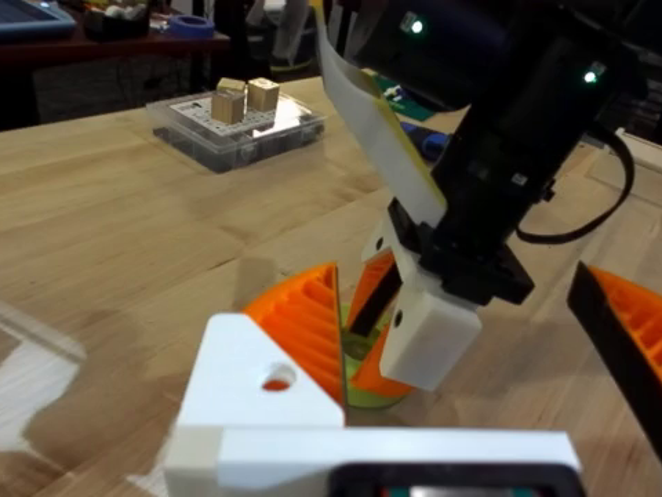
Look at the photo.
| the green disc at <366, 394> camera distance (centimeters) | 33.1 |
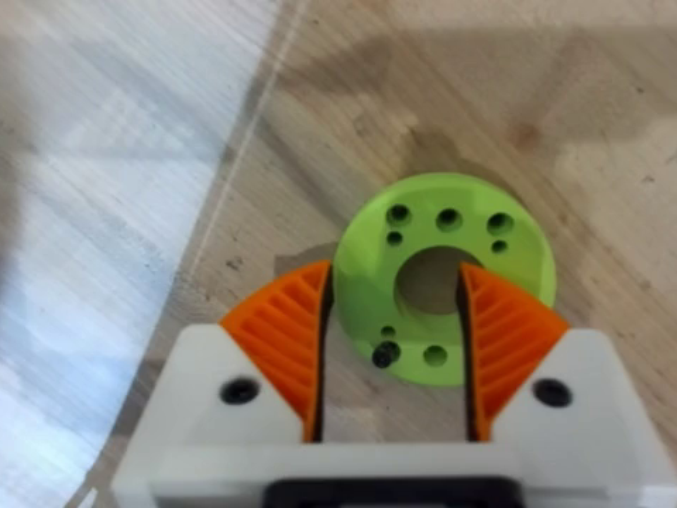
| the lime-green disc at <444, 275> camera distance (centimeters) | 21.9 |
